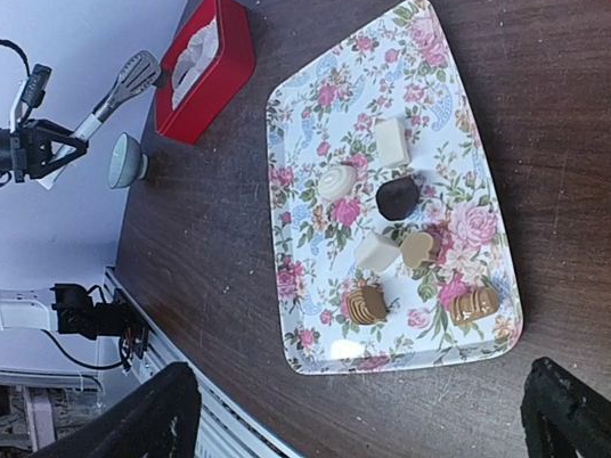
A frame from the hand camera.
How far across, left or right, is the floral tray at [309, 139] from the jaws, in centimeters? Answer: Left: 4.7cm
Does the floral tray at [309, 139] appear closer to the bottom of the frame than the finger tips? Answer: No
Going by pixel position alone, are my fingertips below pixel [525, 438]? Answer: No
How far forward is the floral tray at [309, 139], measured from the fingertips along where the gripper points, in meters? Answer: 0.302m
